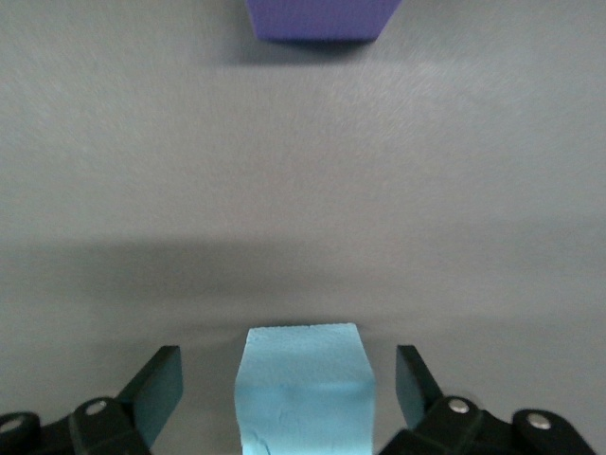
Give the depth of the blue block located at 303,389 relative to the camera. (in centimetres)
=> I'd estimate 14.3cm.
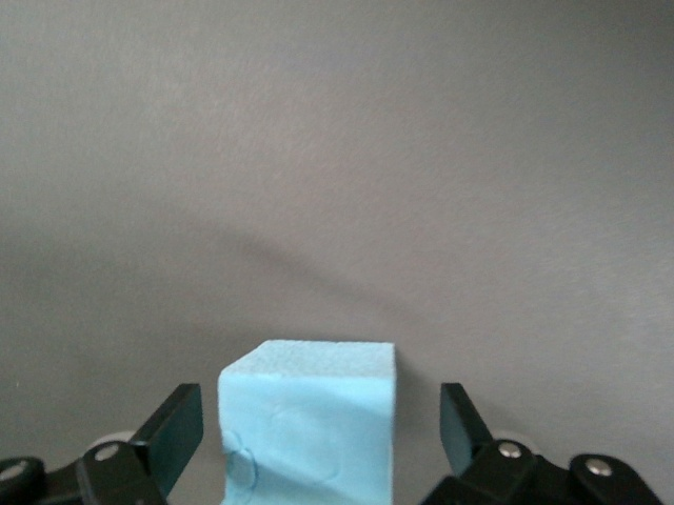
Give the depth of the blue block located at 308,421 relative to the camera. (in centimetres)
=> I'd estimate 13.0cm.
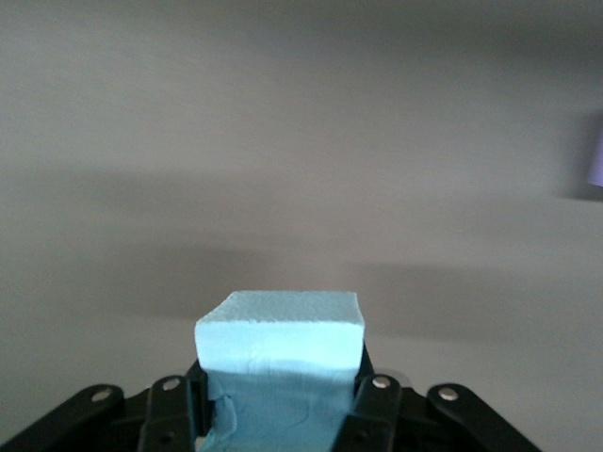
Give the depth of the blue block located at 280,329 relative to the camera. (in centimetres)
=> I'd estimate 11.7cm.
